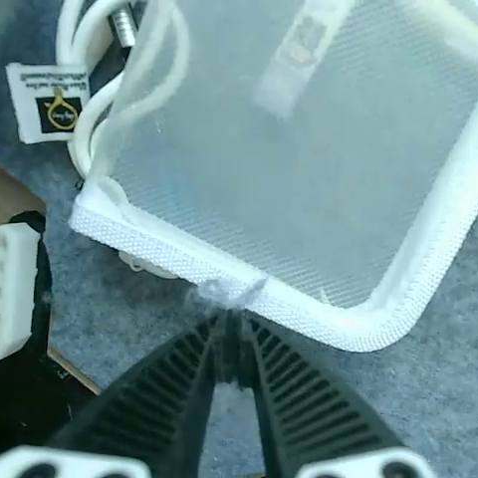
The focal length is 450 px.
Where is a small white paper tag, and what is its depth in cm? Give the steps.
Position in the image: (50, 94)
Opposite edges: (47, 65), (47, 140)
Apparent span = 140 - 65 = 75 px
Physical span ≈ 2.9 cm
Distance = focal length · physical span / apparent span = 450 · 2.9 / 75 = 17.4 cm
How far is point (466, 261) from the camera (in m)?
0.180
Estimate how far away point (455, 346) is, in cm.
18.4
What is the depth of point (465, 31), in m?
0.170
